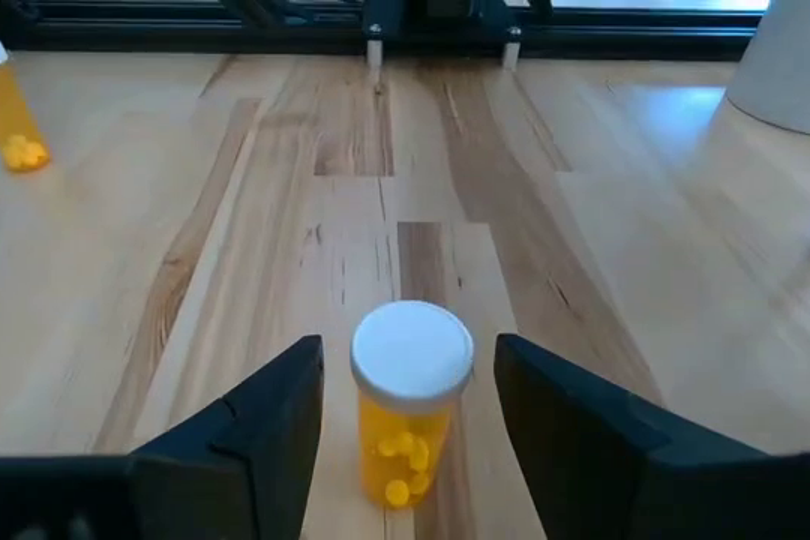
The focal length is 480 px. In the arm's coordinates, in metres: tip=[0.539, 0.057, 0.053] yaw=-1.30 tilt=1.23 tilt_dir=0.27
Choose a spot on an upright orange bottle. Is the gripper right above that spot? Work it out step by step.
Upright orange bottle: at (407, 401)
Spot straight below the gripper: (418, 353)
Gap right in the picture ≈ -0.004 m
Gap up in the picture ≈ -0.015 m
Picture right, in the arm's axes = (cos(yaw), sin(yaw)) = (cos(-1.30), sin(-1.30)) = (0.267, -0.964)
Picture up, in the arm's axes = (-sin(yaw), cos(yaw)) = (0.964, 0.267)
Move = gap right × picture right + gap up × picture up = -0.004 × (0.267, -0.964) + (-0.015) × (0.964, 0.267) = (-0.016, 0.000) m
Target = tip + move = (0.539, 0.057) + (-0.016, 0.000) = (0.523, 0.057) m
Distance to move = √((-0.016)² + 0.000²) = 0.016 m
Lined up (within 0.02 m)? 0.016 < 0.02, so yes
